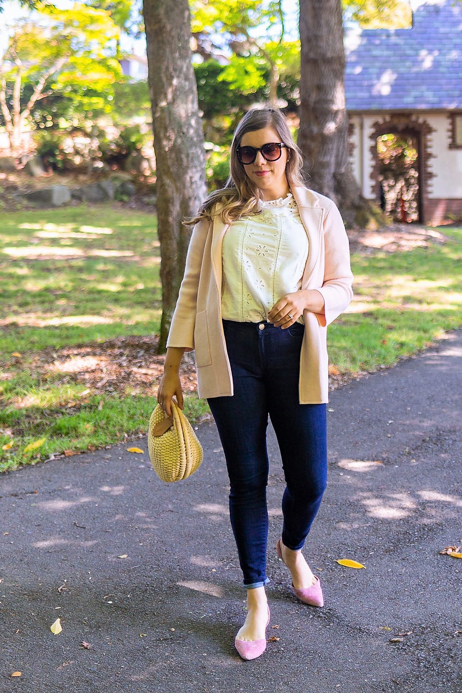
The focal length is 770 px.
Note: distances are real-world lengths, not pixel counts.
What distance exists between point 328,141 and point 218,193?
11.5 m

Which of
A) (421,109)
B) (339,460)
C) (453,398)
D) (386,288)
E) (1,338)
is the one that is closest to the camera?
(339,460)

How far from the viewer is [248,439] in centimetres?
303

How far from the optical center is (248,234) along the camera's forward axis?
300 centimetres

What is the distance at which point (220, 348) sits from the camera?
2.95 metres

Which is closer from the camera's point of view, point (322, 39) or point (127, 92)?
point (322, 39)

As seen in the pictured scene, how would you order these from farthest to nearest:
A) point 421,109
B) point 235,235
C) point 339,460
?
point 421,109 > point 339,460 > point 235,235

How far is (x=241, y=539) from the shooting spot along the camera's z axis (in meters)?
3.12

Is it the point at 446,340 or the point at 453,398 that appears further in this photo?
the point at 446,340

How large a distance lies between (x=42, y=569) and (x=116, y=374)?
10.9ft

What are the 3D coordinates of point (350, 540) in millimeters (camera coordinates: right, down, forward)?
(623, 1007, 4031)

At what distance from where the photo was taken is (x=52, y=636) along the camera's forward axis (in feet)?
10.6

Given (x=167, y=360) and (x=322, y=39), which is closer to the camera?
(x=167, y=360)

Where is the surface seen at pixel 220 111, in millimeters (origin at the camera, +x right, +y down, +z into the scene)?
(-313, -7287, 23539)

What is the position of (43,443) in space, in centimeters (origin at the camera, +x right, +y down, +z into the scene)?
(-133, 68, 548)

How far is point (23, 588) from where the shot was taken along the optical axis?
3.62 metres

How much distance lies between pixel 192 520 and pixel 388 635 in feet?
4.72

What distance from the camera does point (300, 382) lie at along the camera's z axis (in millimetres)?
2943

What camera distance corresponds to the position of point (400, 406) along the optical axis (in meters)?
6.35

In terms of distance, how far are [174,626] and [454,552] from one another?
1.46m

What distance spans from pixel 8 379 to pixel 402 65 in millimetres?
19369

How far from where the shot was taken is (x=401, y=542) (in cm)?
398

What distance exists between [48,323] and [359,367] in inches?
154
